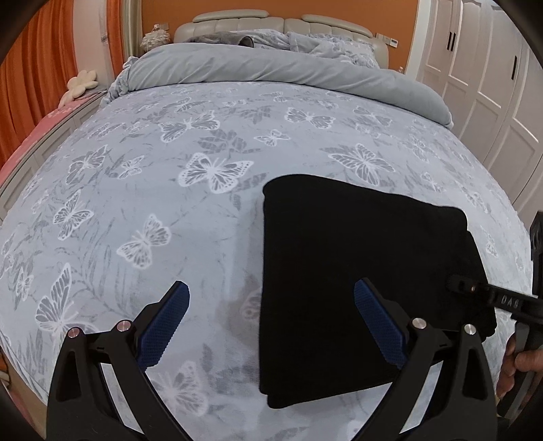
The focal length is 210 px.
the depth at the surface at x=218, y=323? Give it in centimeters. Reply in plain English. Answer: Its depth is about 17.4 centimeters.
From where the camera stands, is the surface at x=141, y=110 or the surface at x=217, y=52 closer? Reply in plain English. Answer: The surface at x=141, y=110, I think.
How far from the camera would you say the butterfly-print bedspread seen at x=204, y=204 is? Give it in centimeters. Reply in plain English. Answer: Roughly 26.8 centimeters.
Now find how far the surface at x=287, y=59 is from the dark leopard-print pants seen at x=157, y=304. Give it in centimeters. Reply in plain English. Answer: No dark leopard-print pants in view, so I can't say.
Point to the black pants, then give the depth in centimeters. Answer: x=360, y=271, 18.3 centimeters
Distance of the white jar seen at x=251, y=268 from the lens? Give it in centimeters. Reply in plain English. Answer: I can't answer that: there isn't a white jar in the photo.
